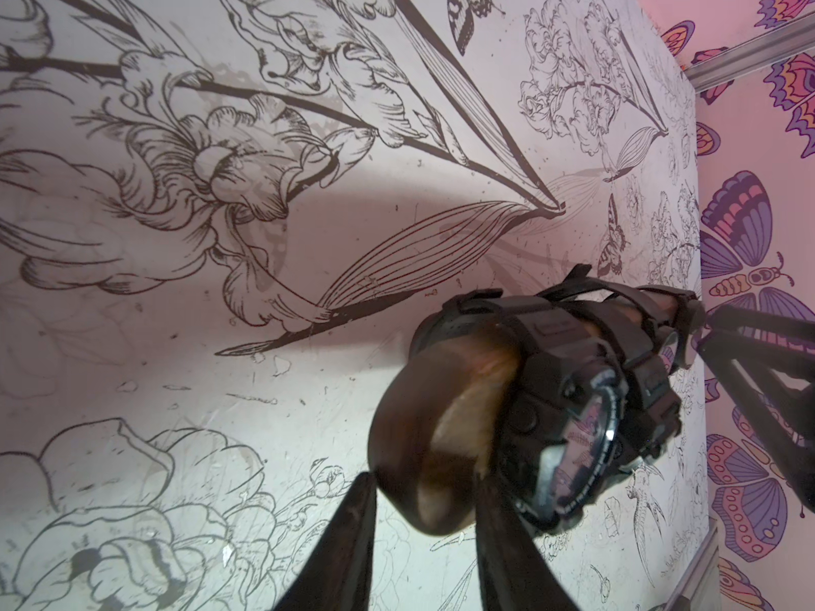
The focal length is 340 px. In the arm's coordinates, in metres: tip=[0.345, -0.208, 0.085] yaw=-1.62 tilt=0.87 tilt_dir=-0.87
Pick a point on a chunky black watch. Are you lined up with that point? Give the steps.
Chunky black watch: pixel (590, 416)
Where the gripper would land if lowered straight down: (430, 493)
Offset right in the image ~ 0.034 m
Offset up in the image ~ 0.019 m
Image right, in the arm's axes = (cos(yaw), sin(yaw)) = (cos(-1.62), sin(-1.62)) = (-0.049, -0.999)
Image up, in the arm's axes = (-sin(yaw), cos(yaw)) = (0.999, -0.049)
Move = offset right * image right + offset up * image up = 0.034 * (-0.049, -0.999) + 0.019 * (0.999, -0.049) = (0.017, -0.035) m
New position = tip + move = (0.345, -0.208) + (0.017, -0.035) = (0.362, -0.243) m
Length of the move = sqrt(0.017**2 + (-0.035)**2) = 0.039 m
Lined up (within 0.02 m)? 0.039 >= 0.02, so no
